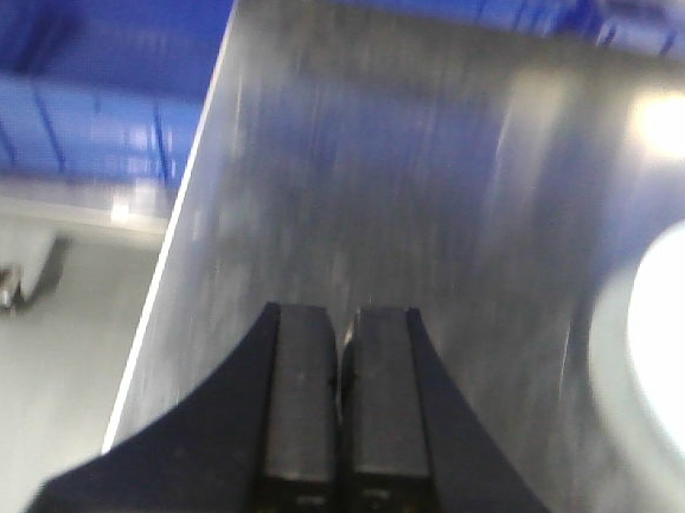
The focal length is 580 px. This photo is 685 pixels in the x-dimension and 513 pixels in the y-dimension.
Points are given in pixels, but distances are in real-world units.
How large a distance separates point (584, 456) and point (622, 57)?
12.49 inches

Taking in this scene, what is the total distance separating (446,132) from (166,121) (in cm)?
43.6

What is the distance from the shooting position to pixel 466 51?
44.0 centimetres

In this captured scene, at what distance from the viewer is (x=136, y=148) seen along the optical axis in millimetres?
766

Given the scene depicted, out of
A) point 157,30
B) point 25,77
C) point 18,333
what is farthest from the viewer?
point 18,333

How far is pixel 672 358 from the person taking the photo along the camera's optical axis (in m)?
0.295

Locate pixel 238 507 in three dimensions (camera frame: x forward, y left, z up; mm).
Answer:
(64, 11, -26)

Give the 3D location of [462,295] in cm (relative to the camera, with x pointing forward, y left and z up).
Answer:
(32.7, -6.6, -2.1)

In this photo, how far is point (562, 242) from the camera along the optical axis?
358 millimetres

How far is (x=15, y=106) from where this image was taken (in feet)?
2.293

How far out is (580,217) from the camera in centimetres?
37.0

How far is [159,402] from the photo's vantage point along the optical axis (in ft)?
0.895

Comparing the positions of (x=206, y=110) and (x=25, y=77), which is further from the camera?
(x=25, y=77)

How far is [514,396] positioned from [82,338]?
1.015 m

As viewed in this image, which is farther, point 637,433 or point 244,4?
point 244,4

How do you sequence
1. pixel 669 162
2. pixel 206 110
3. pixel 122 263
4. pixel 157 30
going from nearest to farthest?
pixel 206 110
pixel 669 162
pixel 157 30
pixel 122 263

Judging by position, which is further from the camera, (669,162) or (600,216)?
(669,162)

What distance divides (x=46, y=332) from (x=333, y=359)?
1.175m

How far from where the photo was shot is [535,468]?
0.934 feet

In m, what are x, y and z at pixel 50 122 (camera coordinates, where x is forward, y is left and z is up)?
(0.725, 0.367, 0.169)

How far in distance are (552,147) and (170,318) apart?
0.892ft

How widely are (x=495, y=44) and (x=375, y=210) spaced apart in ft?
0.639

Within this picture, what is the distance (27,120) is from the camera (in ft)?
2.376
